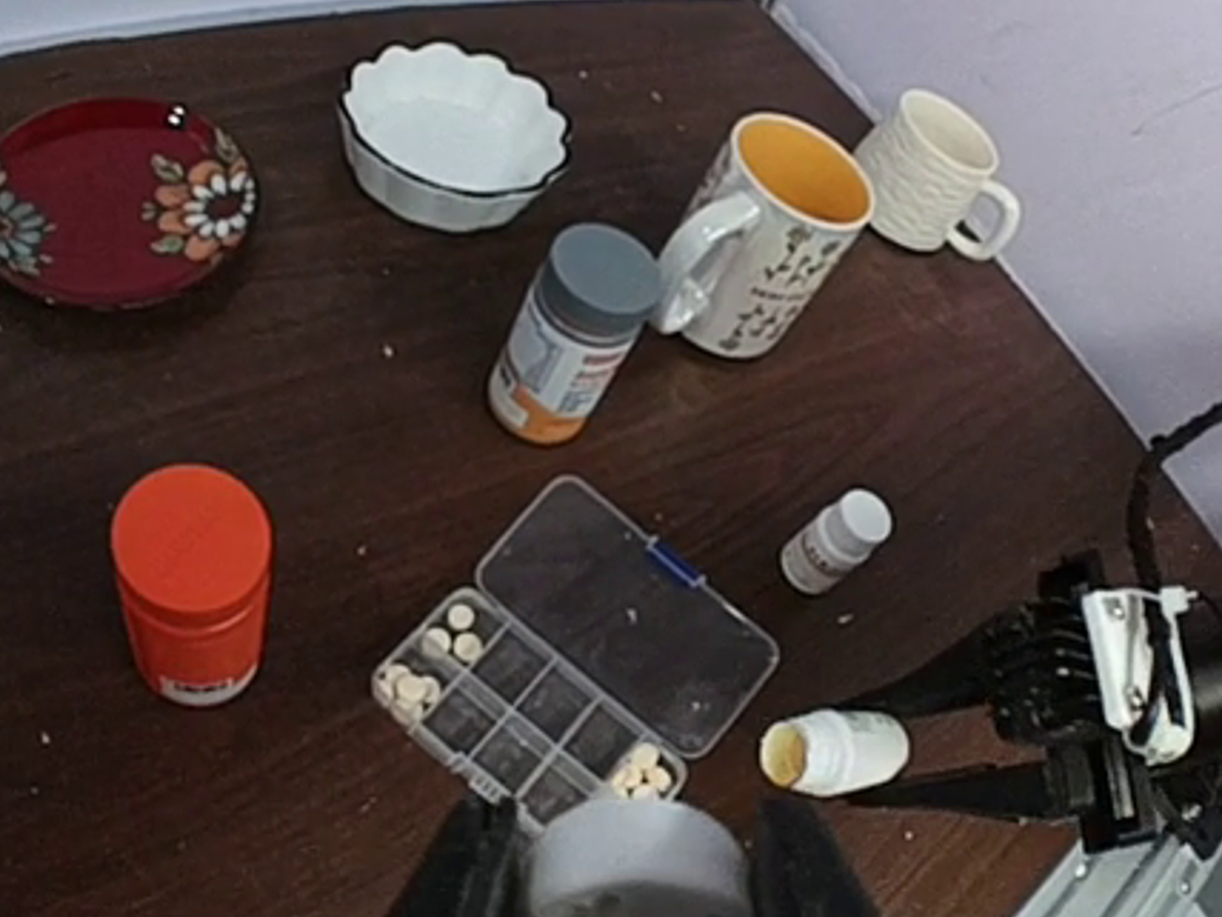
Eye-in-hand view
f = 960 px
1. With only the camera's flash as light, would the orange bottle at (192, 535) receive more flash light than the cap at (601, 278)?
Yes.
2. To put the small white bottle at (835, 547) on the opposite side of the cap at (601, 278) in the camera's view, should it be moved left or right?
Left.
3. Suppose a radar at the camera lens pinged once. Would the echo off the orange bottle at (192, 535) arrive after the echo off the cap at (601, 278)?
No.
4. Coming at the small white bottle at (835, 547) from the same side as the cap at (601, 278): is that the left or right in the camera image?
Left.
